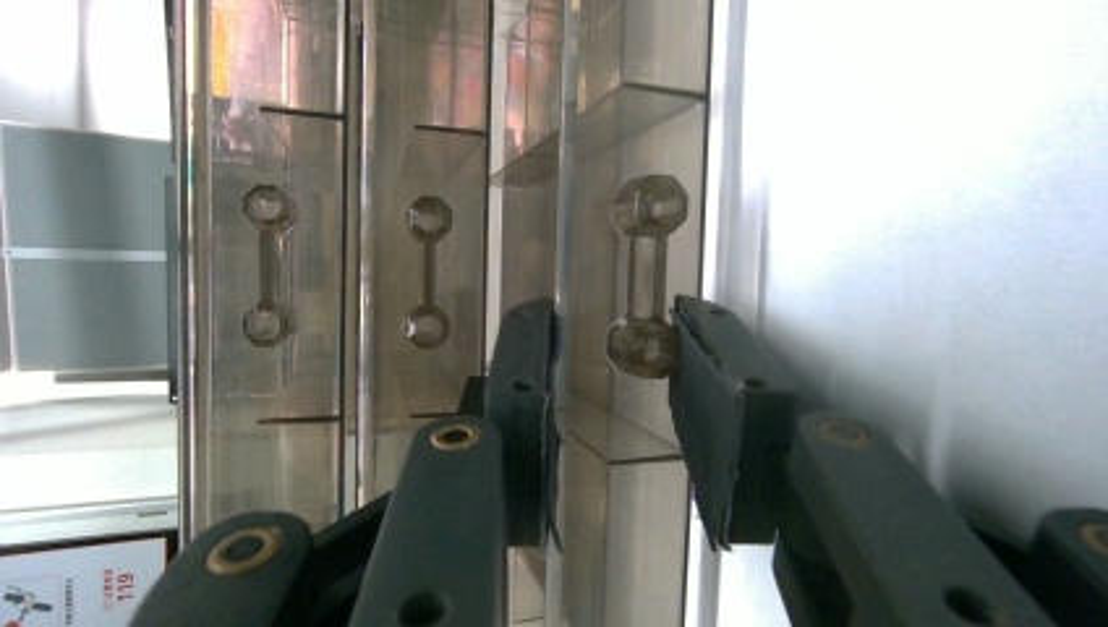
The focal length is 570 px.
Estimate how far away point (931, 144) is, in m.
0.07
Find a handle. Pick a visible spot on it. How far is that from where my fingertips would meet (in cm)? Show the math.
Where the fingertips would meet: pixel (602, 351), depth ≈ 11.4 cm
Handle: pixel (649, 215), depth ≈ 8.9 cm
Ahead = object depth − fingertip depth = 8.9 − 11.4 = -2.5 cm
Right of the fingertips ≈ 0.5 cm
Down from the fingertips ≈ -2.3 cm
Total distance = √(ahead² + right² + down²) = √((-2.5)² + 0.5² + (-2.3)²) = 3.4 cm
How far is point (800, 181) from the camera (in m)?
0.09
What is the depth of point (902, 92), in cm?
7.7
